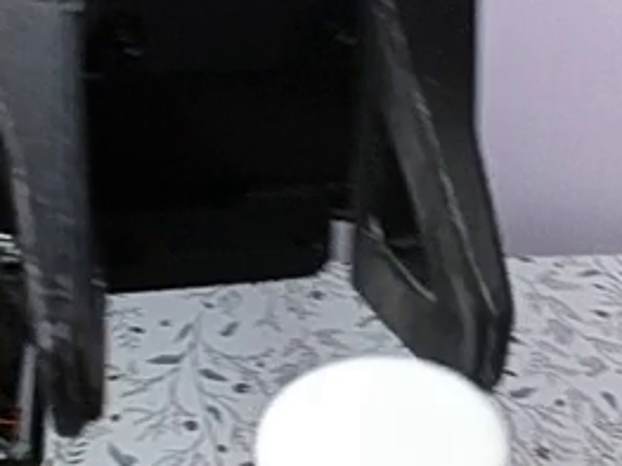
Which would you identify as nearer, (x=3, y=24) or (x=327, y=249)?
(x=3, y=24)

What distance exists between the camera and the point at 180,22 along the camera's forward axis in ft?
0.472

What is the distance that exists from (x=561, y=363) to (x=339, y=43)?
591mm

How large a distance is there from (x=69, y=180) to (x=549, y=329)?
0.673 m

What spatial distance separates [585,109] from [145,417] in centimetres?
54.8

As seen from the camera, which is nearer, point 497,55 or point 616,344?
point 616,344

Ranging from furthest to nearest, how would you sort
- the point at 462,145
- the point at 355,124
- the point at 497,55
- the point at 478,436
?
1. the point at 497,55
2. the point at 355,124
3. the point at 462,145
4. the point at 478,436

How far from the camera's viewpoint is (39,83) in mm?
120

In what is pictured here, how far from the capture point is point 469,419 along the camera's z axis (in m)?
0.045

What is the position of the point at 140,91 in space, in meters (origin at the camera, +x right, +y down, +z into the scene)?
(-0.033, -0.027, 0.151)

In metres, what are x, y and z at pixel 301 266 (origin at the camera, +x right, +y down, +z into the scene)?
(-0.002, 0.007, 0.170)

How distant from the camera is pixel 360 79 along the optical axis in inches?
6.10

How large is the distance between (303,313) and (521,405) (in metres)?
0.206

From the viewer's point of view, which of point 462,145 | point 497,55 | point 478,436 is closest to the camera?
point 478,436

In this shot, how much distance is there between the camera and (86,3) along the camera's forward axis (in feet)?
0.456

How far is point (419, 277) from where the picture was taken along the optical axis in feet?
0.451

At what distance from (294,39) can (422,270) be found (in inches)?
1.97

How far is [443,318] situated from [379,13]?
5.7cm

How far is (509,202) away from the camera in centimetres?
86.1

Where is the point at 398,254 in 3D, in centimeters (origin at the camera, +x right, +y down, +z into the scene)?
(1.6, 0.4, 14.8)

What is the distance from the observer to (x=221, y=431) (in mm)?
582

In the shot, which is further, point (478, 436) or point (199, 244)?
point (199, 244)

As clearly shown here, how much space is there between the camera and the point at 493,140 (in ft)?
2.677
